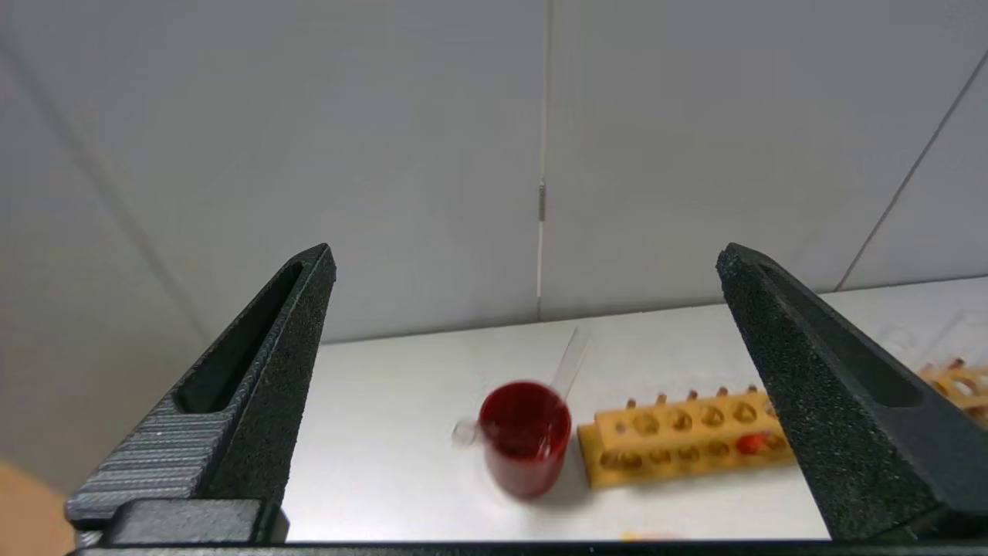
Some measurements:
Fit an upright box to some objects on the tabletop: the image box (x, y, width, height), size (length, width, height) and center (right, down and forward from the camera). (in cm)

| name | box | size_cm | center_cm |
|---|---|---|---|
| red cup | [478, 381, 93, 117] | [8.3, 8.1, 9.2] | [3.1, 16.0, 48.1] |

